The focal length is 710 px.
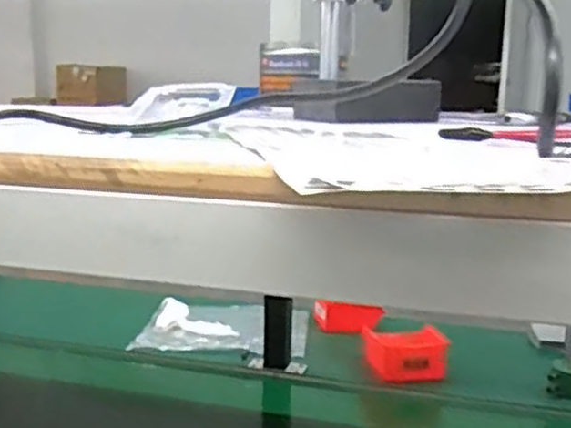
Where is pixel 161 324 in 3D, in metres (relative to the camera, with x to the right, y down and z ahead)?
(-0.248, 0.222, 1.421)

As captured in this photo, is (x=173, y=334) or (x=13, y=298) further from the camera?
(x=13, y=298)

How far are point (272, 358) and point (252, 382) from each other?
0.055 metres

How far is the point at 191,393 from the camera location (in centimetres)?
126.4

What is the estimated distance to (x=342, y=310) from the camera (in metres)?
1.454

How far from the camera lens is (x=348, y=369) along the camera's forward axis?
1.389m

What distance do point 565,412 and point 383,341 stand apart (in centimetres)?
30.9

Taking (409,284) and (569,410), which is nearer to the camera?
(409,284)

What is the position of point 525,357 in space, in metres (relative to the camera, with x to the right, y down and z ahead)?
(0.486, 0.291, 1.458)

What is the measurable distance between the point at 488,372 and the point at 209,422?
60.7 cm

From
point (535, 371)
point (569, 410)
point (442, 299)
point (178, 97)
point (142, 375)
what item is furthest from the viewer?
point (535, 371)

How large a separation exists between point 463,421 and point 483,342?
305 millimetres

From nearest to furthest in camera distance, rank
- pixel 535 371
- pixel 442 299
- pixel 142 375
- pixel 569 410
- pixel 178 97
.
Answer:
pixel 442 299, pixel 178 97, pixel 569 410, pixel 142 375, pixel 535 371

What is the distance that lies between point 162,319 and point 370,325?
41.7 centimetres

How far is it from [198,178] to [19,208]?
0.133m

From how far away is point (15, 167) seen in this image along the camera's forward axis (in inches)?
13.08

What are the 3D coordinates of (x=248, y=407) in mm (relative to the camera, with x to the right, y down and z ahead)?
(-65, 335, 1229)

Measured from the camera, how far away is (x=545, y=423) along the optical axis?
117.6 cm

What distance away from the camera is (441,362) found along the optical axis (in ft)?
3.987

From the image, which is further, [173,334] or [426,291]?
[173,334]

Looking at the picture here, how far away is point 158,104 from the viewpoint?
0.617 meters

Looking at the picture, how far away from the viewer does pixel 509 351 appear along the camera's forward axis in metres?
1.477

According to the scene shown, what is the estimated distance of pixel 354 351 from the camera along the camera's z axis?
1.409 m
